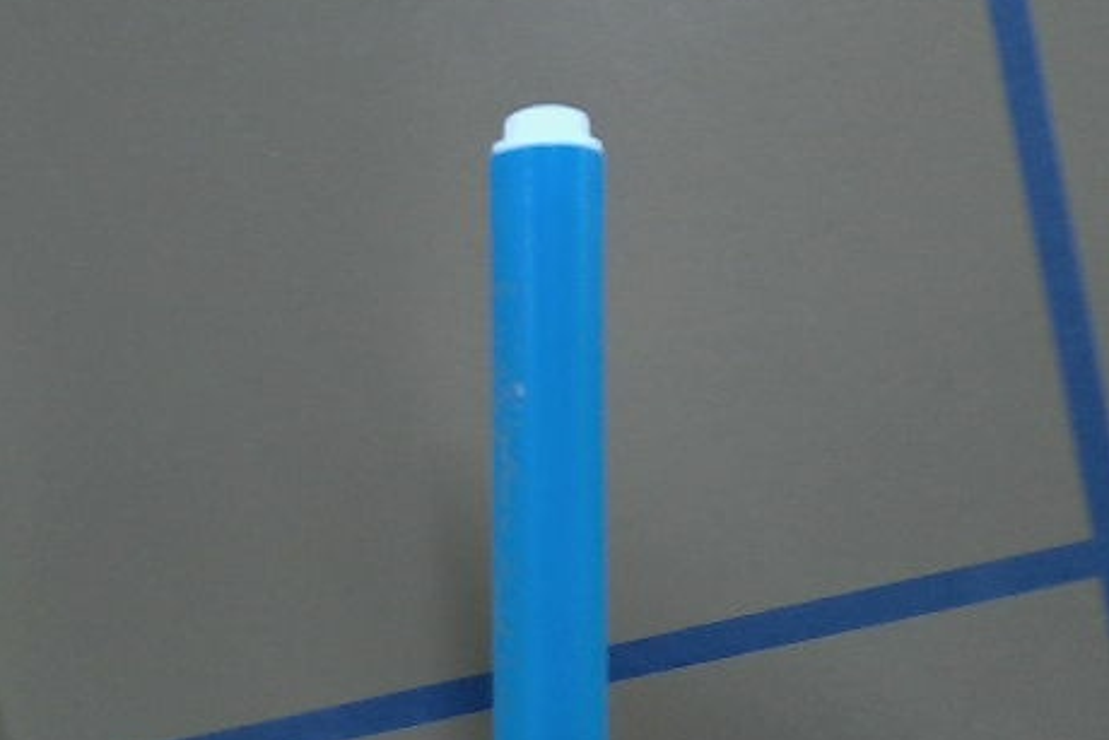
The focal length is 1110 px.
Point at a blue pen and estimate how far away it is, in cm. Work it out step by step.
Location: (548, 160)
Endpoints: (496, 507), (605, 507)
Span in pixels = 605 − 496 = 109 px
Real span ≈ 1.4 cm
Depth = focal length × real span / span in pixels = 1110 × 1.4 / 109 = 14.3 cm
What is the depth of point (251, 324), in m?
0.312
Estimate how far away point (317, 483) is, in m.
0.313
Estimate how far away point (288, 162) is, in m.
0.311
